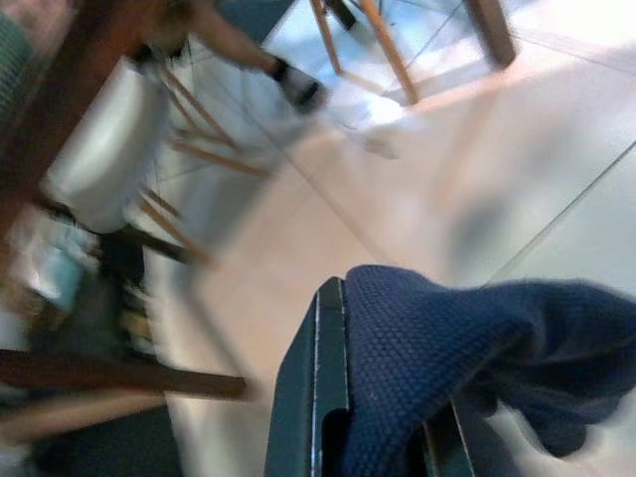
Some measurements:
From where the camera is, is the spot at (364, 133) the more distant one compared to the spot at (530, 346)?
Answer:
Yes.
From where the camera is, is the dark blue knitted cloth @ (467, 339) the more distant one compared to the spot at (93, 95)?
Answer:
No.
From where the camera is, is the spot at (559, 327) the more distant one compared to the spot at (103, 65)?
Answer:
No.
